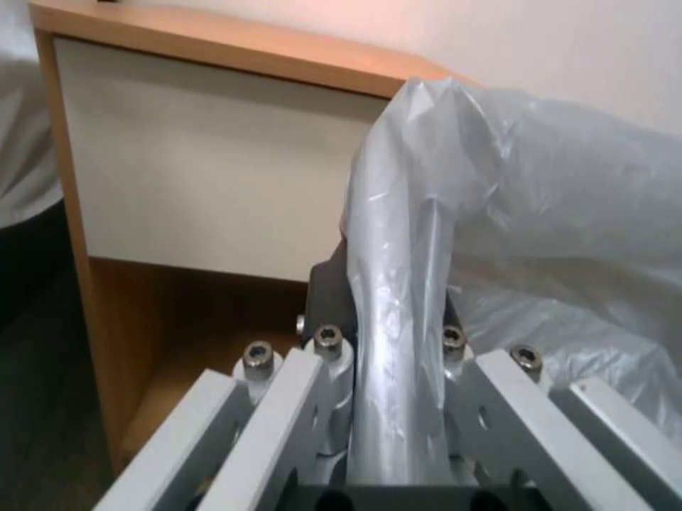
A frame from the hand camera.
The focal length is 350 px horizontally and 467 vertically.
Work out how far pixel column 404, row 150 is from the camera's viewpoint. [inches] Digits only.
Answer: 4.6
Guess how far pixel column 221, row 199 is from the lens. [inches] Digits only.
Answer: 12.1
At what distance from the camera does pixel column 202, row 147 appear (inches)? Digits only.
Answer: 11.4
Estimate the distance between the camera and pixel column 65, row 134. [inches] Digits only.
Answer: 11.2
Find the distance between pixel column 153, row 116 and the camera. [inches] Digits only.
Answer: 11.0
How far away does pixel column 131, row 138 sit from the point where this was shot (inches)? Digits only.
Answer: 11.2
